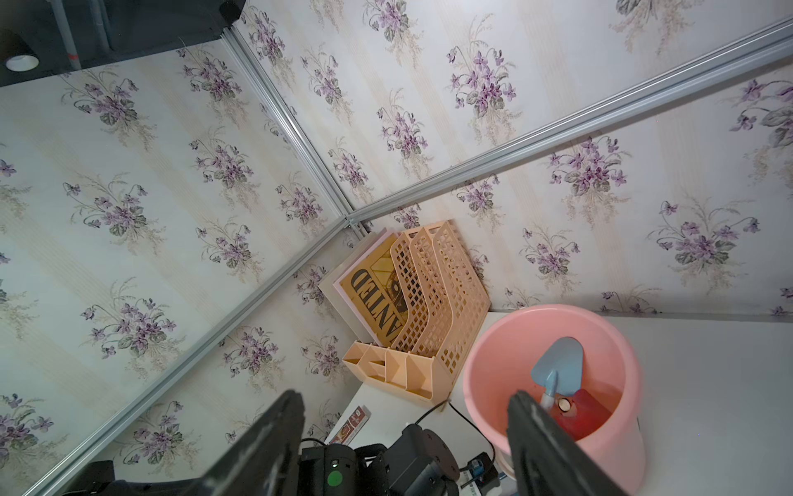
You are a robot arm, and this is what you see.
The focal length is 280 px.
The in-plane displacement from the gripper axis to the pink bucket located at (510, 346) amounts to 18.7 cm to the right and 26.8 cm down.
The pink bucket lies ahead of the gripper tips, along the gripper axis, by 29.3 cm.
